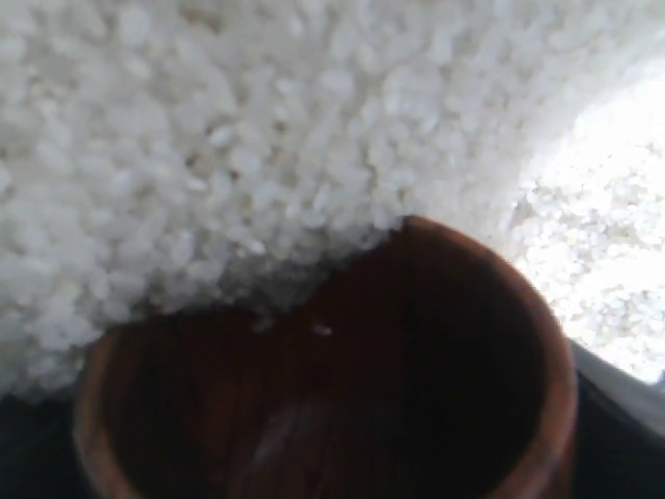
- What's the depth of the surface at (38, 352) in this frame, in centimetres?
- about 7.8 centimetres
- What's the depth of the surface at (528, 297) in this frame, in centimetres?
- about 8.5 centimetres
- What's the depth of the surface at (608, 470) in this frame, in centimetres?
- about 7.5 centimetres
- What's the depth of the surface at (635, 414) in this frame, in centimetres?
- about 7.0 centimetres
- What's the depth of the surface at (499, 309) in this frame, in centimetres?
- about 9.0 centimetres
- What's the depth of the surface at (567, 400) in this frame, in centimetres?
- about 7.0 centimetres
